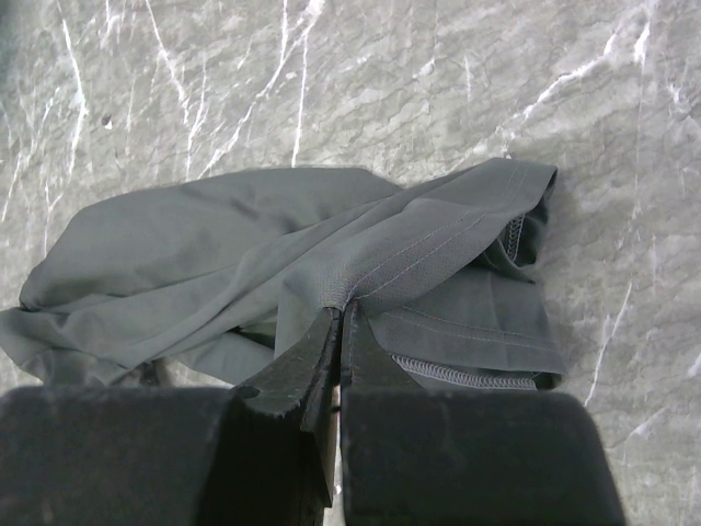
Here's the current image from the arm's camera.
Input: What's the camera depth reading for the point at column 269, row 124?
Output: It's about 33.4 cm away.
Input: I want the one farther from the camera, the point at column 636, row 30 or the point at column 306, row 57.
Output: The point at column 306, row 57 is more distant.
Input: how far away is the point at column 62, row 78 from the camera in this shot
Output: Roughly 42.9 cm from the viewpoint.
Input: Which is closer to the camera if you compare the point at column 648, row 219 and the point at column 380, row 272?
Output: The point at column 380, row 272 sits closer.
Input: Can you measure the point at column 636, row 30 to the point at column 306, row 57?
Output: Somewhere around 21.3 cm.
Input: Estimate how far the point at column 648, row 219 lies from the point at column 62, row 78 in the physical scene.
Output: The distance is about 52.3 cm.
